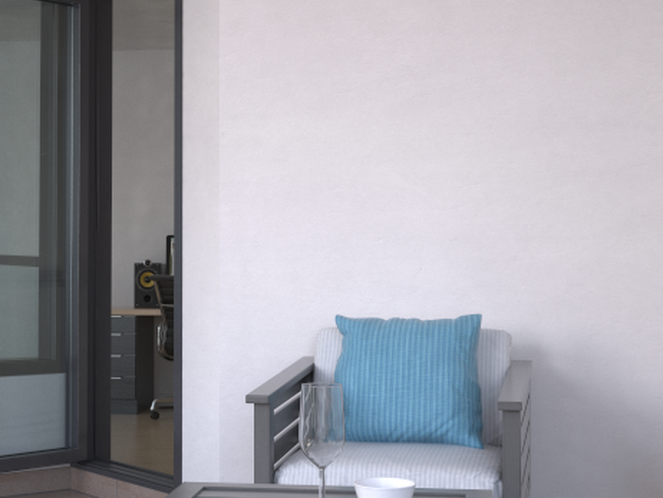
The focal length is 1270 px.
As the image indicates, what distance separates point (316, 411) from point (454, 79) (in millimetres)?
2364

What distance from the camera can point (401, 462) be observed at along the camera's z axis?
3.75m

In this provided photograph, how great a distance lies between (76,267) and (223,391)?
3.63 feet

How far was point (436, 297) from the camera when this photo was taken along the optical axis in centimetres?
454

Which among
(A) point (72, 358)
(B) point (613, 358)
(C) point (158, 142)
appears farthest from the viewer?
(C) point (158, 142)

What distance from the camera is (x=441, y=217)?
4.54 metres

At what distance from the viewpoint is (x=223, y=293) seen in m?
4.62

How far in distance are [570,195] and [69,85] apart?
2.21 meters

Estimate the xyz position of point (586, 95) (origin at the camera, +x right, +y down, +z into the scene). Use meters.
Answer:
(0.89, -0.54, 4.49)

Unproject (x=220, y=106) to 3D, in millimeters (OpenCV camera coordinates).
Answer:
(-408, -520, 4629)

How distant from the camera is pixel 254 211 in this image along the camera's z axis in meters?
4.61

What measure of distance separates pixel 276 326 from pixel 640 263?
1294mm

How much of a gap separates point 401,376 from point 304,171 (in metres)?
0.92

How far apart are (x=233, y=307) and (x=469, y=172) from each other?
98 centimetres

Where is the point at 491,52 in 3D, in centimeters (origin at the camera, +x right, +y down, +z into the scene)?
(57, -70, 453)

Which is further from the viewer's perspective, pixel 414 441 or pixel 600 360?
pixel 600 360

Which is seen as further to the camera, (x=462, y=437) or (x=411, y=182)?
(x=411, y=182)

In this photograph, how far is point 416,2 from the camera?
15.0ft

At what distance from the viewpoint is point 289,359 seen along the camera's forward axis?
459 cm

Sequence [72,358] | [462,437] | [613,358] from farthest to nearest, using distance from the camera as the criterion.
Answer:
[72,358] → [613,358] → [462,437]

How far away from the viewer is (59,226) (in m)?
5.34

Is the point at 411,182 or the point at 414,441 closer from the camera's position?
the point at 414,441

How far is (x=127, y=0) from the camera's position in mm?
7765
